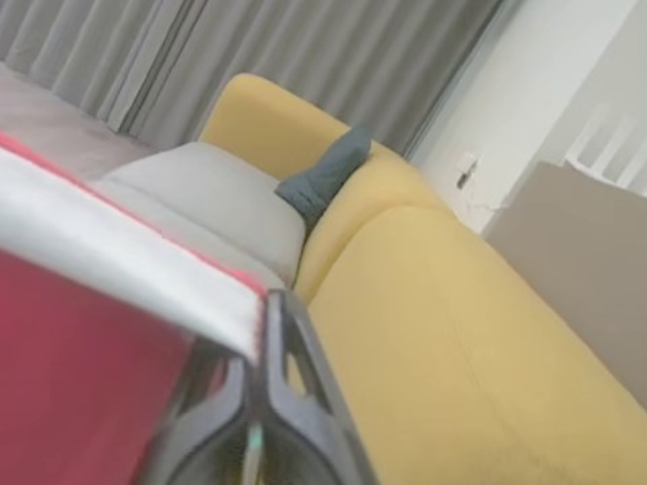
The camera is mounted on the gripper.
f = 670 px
Pick the farther one: point (391, 3) or point (378, 240). point (391, 3)
What's the distance from my viewpoint to point (254, 191), in m? Number only. 2.22
Depth estimate for point (458, 90), please. Use m. Number only. 3.32
So is point (61, 2) further from the camera than 8 m, would you say? no
Give me the range from the camera to point (379, 209). Use m. Number only. 1.63
Estimate the camera's range to point (227, 100). Use m. Number only. 2.81
Straight-line distance, point (378, 240) to point (254, 191), in m? Number only. 1.01
what's the real distance point (391, 3) to point (61, 2)
Use m. Number only. 1.78
